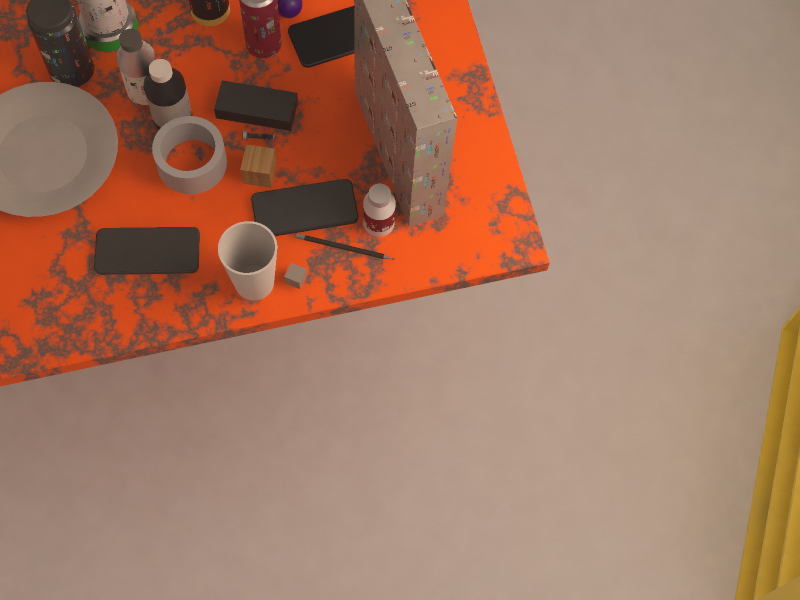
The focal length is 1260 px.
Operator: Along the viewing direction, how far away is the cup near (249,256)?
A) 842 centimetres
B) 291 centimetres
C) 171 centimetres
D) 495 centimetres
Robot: C
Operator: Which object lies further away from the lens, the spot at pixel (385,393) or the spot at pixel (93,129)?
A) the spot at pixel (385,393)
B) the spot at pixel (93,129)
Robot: A
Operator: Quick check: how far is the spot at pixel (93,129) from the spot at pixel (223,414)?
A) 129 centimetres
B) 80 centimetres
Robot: B
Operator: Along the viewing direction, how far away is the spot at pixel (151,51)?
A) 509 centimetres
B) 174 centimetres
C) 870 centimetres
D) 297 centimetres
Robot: B
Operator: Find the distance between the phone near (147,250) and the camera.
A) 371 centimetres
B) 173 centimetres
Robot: B
